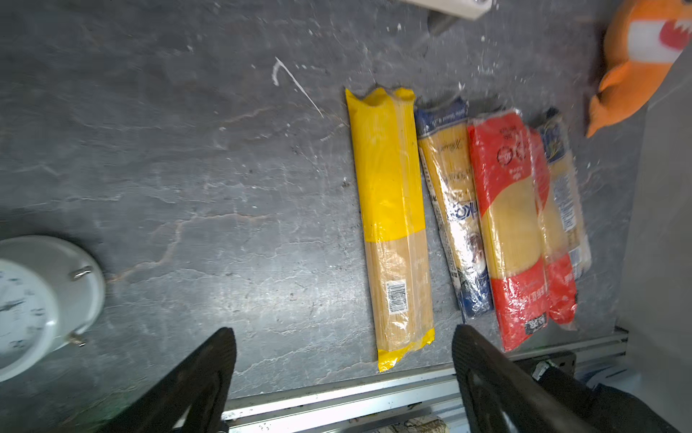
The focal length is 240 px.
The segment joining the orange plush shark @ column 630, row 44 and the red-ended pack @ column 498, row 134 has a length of 34 centimetres.
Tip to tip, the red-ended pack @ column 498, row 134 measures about 28 centimetres.
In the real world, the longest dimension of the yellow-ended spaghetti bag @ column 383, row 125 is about 30 centimetres.
